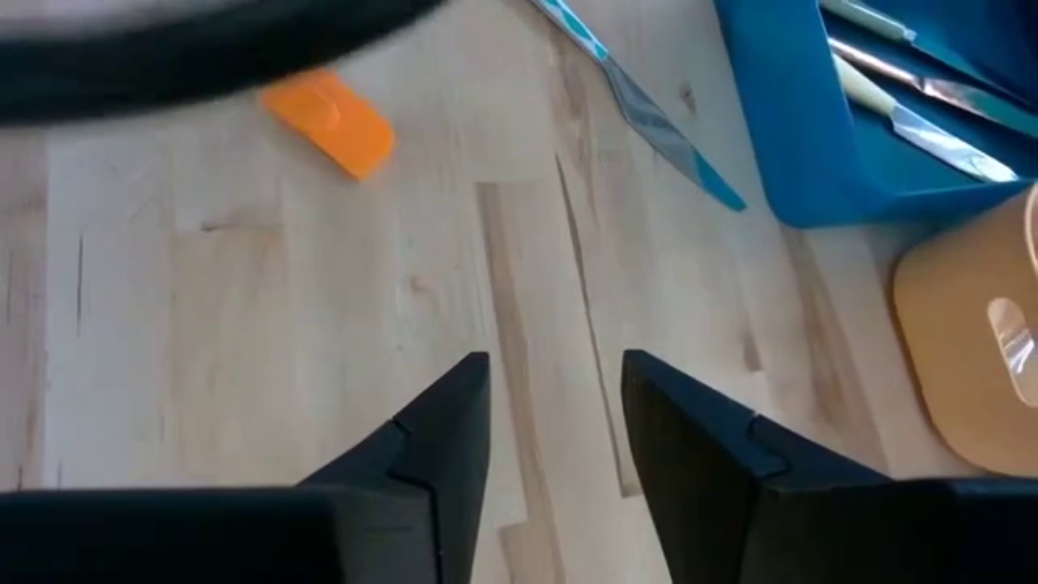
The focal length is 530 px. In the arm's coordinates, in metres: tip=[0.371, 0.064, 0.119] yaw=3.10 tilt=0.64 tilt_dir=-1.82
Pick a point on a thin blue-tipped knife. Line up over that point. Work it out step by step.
Thin blue-tipped knife: at (643, 114)
Going straight down, the gripper lands at: (495, 405)
Gap right in the picture: about 0.078 m
Gap up in the picture: about 0.154 m
Picture right, in the arm's axes = (cos(yaw), sin(yaw)) = (cos(3.10), sin(3.10)) = (-0.999, 0.042)
Picture up, in the arm's axes = (-sin(yaw), cos(yaw)) = (-0.042, -0.999)
Move = gap right * picture right + gap up * picture up = 0.078 * (-0.999, 0.042) + 0.154 * (-0.042, -0.999) = (-0.084, -0.151) m
Target = tip + move = (0.371, 0.064) + (-0.084, -0.151) = (0.287, -0.087) m
Length of the move = sqrt((-0.084)^2 + (-0.151)^2) = 0.173 m
Lined up before moving (within 0.02 m)? 0.173 >= 0.02, so no
